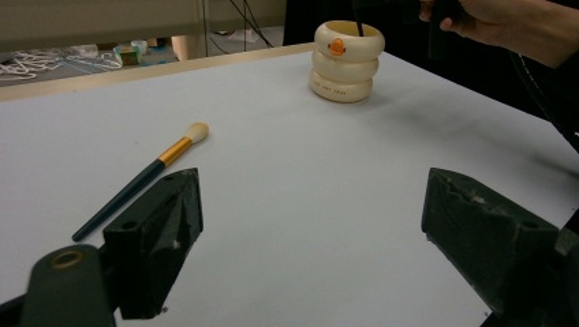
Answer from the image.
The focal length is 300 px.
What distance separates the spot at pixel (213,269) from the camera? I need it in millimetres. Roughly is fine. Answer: 228 mm.
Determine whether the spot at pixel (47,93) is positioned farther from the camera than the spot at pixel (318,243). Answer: Yes.
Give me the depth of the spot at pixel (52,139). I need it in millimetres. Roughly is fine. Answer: 326 mm from the camera.
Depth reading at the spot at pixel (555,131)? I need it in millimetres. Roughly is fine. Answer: Somewhere near 464 mm.
